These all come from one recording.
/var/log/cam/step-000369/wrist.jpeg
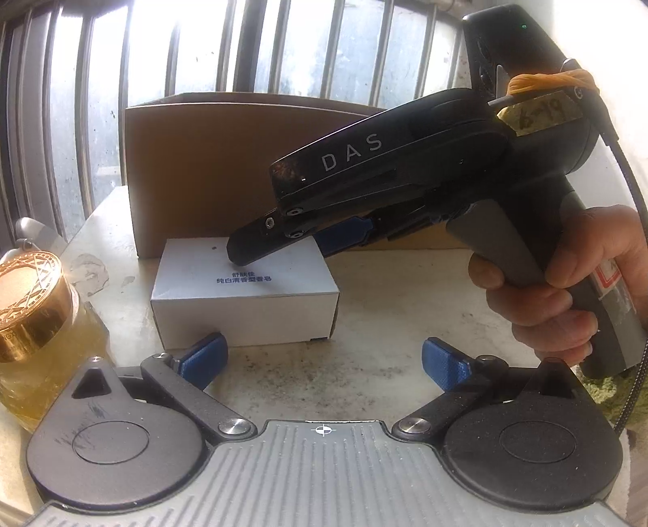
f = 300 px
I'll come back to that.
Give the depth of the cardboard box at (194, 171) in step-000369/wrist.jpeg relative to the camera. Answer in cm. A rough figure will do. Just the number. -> 20
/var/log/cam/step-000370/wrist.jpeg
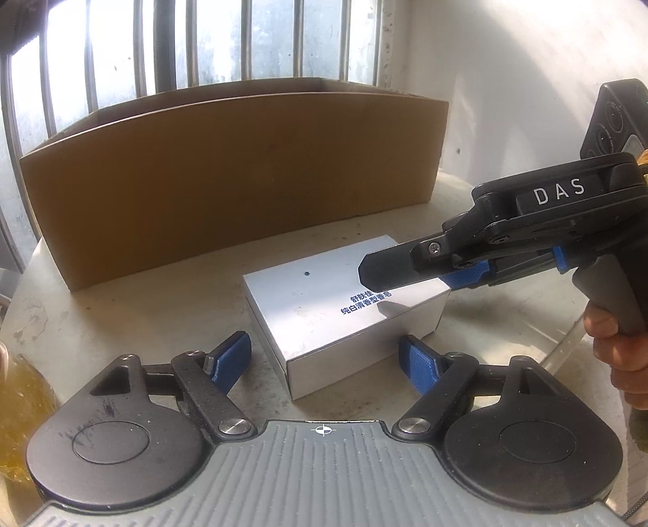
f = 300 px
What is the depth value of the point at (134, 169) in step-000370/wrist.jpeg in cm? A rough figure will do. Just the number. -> 16
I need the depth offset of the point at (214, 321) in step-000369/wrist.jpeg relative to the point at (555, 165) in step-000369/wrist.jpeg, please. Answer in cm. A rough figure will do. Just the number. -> 7
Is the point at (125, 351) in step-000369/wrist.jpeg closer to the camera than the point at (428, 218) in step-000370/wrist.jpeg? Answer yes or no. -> Yes.
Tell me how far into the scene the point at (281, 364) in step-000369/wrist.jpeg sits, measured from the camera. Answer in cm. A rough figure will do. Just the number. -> 16
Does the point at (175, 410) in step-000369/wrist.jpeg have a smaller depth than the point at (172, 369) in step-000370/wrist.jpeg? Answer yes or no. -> Yes.
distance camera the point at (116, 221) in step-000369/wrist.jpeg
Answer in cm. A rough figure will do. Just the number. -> 25
